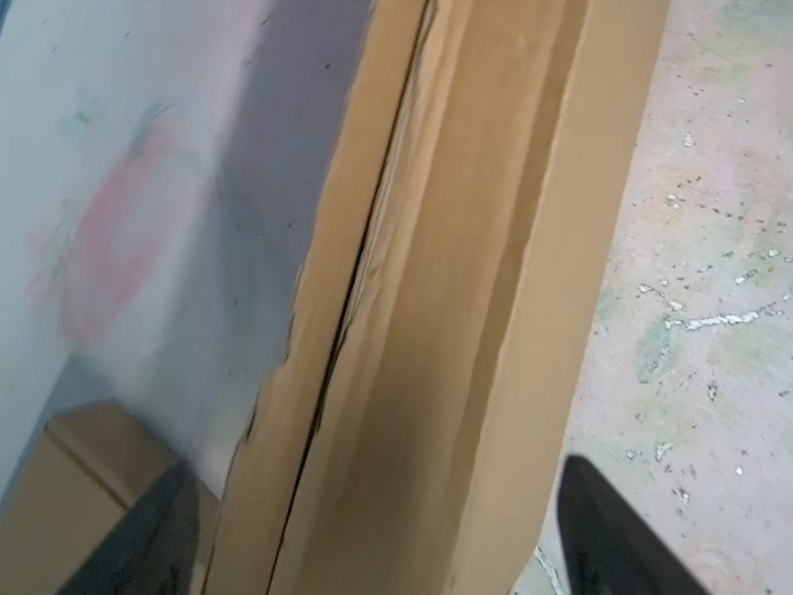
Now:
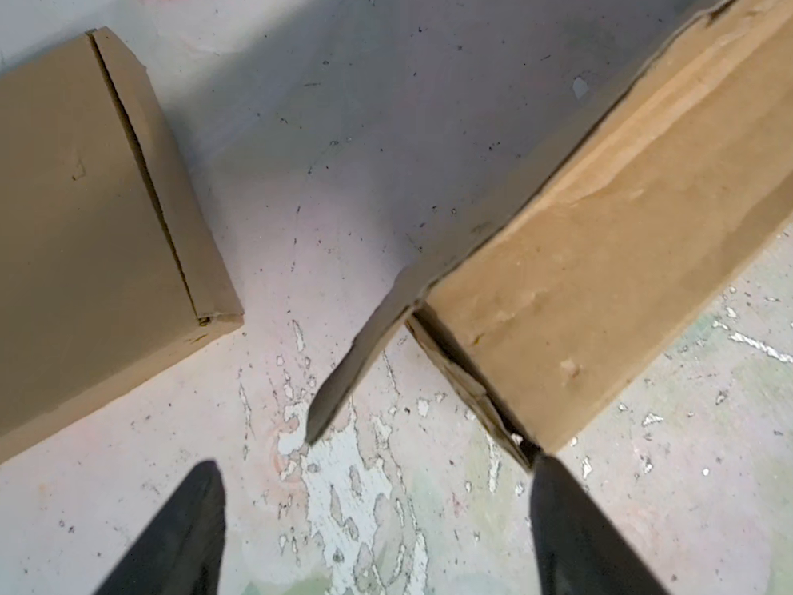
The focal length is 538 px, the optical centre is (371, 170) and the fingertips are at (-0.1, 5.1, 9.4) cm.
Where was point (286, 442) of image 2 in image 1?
out of view
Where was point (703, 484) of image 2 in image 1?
[743, 484]
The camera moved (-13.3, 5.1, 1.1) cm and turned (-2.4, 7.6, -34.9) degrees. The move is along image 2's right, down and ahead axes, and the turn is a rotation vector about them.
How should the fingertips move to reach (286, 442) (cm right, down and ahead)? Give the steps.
Same point in image 1: out of view, so can't triangulate
Depth ≈ 29.3 cm
Right of the camera ≈ -4.6 cm
Down from the camera ≈ 13.7 cm
From the fingertips = (right, down, depth) − fingertips = (-4.6, 13.7, 29.3) − (-0.1, 5.1, 9.4) = (-4.5, 8.6, 19.9) cm
Would closing now pinch that exact spot? no
